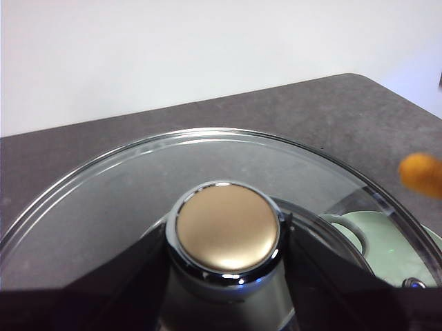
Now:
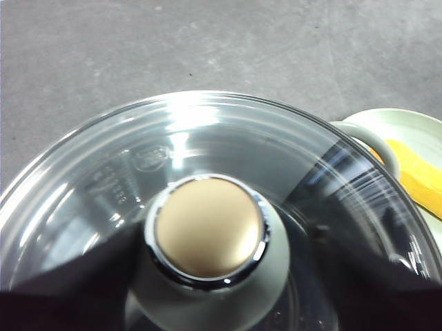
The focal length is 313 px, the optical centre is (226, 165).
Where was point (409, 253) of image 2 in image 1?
hidden
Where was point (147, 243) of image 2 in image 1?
moved
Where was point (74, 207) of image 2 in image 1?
hidden
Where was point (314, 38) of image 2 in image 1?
hidden
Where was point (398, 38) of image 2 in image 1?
[385, 159]
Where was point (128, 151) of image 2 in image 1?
hidden
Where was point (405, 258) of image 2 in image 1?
hidden
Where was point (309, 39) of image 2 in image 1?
hidden
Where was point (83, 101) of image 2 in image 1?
[155, 191]
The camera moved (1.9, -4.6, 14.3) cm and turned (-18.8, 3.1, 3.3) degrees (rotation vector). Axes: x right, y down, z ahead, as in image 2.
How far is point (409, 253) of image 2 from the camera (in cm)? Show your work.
Same point in image 1: hidden, so can't triangulate
Depth by eye ≈ 17.6 cm
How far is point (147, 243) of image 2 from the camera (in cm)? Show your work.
Same point in image 1: it moved, so can't triangulate
Depth by eye ≈ 11.1 cm
